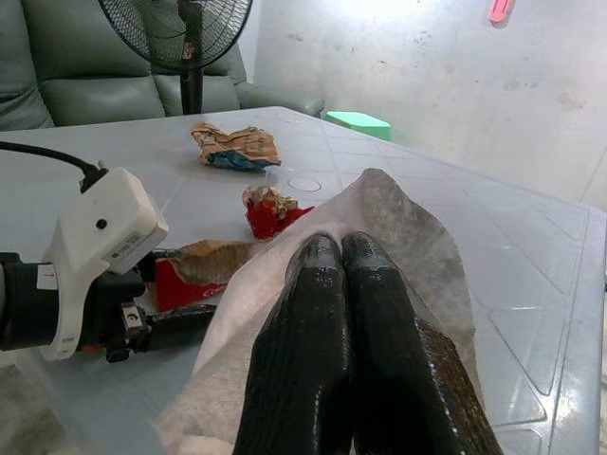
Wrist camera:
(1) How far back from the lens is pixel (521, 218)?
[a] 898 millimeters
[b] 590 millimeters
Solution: [b]
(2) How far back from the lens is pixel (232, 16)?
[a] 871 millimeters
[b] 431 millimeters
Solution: [a]
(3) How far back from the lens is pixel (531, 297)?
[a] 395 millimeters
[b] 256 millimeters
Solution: [a]
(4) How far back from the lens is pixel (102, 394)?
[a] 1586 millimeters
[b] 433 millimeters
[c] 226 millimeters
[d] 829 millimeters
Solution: [c]
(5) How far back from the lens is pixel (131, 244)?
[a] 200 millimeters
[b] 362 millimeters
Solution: [a]
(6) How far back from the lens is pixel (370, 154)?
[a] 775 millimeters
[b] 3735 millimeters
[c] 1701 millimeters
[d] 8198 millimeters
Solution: [a]
